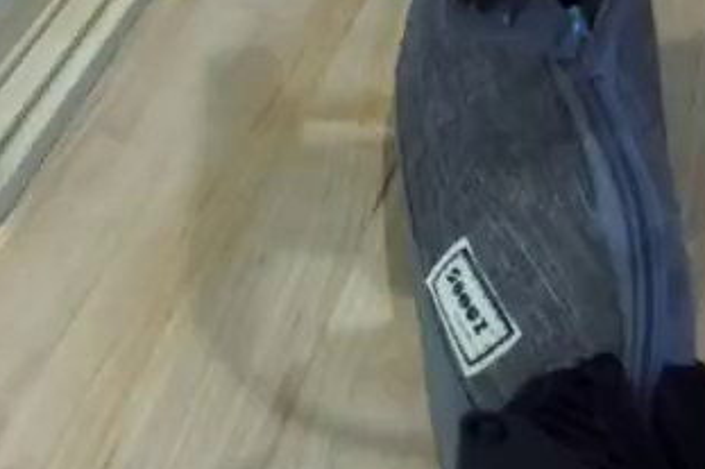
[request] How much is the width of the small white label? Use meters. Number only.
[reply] 0.018
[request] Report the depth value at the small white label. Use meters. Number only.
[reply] 0.233
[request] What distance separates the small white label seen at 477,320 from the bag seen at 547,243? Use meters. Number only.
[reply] 0.030
